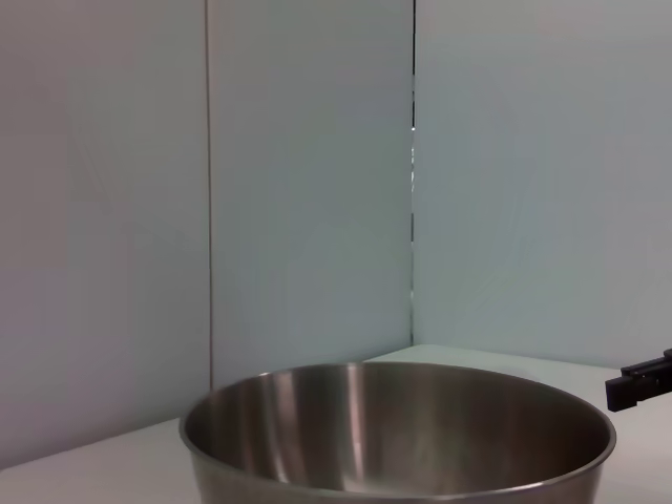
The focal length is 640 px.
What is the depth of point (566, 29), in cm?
82.0
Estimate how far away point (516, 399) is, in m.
0.396
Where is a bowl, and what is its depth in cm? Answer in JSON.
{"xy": [399, 436], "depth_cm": 42.7}
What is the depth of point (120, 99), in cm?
57.8
